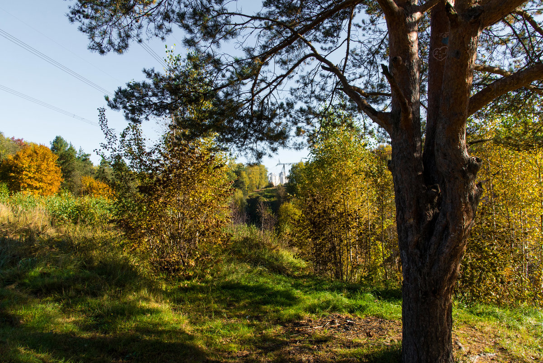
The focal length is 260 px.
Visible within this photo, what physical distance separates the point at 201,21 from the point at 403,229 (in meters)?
3.82

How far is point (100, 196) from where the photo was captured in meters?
10.2

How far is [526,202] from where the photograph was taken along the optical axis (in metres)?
6.07

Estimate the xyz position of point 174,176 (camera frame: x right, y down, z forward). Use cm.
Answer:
(-194, -9, 528)

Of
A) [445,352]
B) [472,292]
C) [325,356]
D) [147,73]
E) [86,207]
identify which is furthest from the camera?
[86,207]

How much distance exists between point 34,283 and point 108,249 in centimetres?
148

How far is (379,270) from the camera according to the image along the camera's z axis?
6.95 m

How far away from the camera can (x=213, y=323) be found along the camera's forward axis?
3850 millimetres

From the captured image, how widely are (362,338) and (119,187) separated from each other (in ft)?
16.7

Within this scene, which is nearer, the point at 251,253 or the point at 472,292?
the point at 472,292

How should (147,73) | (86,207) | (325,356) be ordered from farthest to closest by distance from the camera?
1. (86,207)
2. (147,73)
3. (325,356)

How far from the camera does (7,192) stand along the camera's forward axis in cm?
1744

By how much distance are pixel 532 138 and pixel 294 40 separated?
4549mm

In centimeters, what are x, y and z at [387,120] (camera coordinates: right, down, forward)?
(113, -59, 257)

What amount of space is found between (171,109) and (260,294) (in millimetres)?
3757

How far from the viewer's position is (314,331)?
3.62 meters

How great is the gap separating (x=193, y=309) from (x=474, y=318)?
429 centimetres

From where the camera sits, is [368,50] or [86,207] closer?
[368,50]

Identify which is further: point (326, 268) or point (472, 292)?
point (326, 268)

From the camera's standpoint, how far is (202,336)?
3451mm

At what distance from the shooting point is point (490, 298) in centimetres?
481

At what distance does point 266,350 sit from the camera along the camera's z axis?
312 cm

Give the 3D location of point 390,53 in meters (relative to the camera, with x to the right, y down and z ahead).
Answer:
(1.23, -1.32, 2.71)
